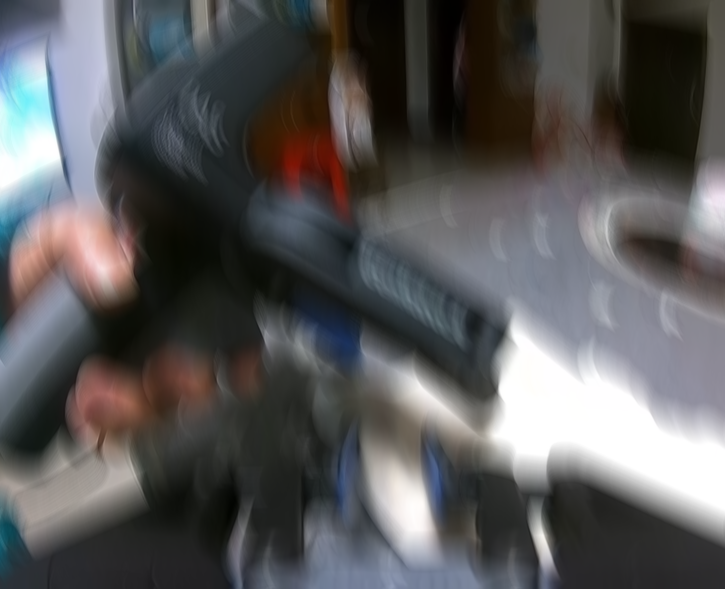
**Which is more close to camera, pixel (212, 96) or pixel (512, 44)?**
Pixel (212, 96)

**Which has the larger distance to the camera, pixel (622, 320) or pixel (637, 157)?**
Pixel (637, 157)

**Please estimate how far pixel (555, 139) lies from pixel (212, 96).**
4.06 m

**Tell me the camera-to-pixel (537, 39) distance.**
3.39 m

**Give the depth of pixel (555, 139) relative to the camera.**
3.42 m

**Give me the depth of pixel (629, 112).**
3.55 m

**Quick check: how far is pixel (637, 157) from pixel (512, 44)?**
1.88 m

